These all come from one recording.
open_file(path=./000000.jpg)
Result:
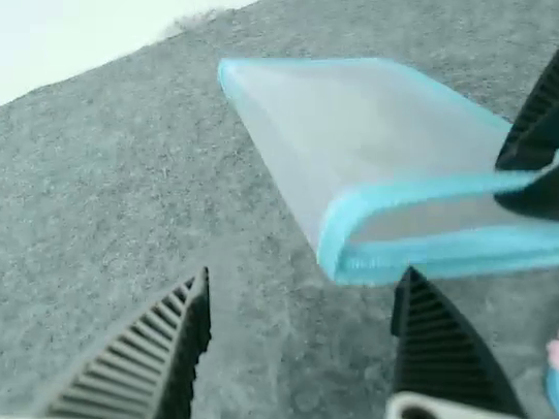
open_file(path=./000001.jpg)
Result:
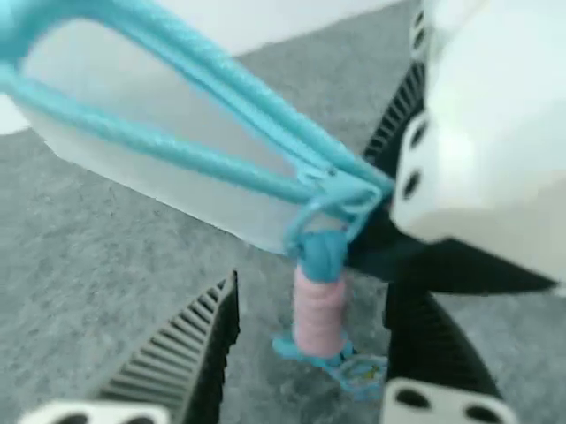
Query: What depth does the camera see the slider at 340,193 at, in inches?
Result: Around 4.2 inches.
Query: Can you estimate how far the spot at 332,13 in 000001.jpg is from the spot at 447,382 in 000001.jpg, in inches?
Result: Around 17.6 inches.
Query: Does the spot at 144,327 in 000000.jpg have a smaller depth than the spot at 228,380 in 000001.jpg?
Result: Yes.
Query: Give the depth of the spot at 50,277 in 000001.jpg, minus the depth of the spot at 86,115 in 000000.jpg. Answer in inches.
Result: -3.6 inches.
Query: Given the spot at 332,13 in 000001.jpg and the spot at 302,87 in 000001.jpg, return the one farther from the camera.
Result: The spot at 332,13 in 000001.jpg.
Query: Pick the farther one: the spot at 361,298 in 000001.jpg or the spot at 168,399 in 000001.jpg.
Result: The spot at 361,298 in 000001.jpg.
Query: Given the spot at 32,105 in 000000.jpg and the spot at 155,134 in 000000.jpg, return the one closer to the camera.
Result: The spot at 155,134 in 000000.jpg.
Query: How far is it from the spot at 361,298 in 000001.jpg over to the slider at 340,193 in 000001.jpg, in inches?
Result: Around 5.5 inches.
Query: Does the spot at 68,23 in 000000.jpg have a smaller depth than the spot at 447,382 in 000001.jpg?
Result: No.
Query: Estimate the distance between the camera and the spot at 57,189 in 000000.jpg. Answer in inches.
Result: Around 12.2 inches.
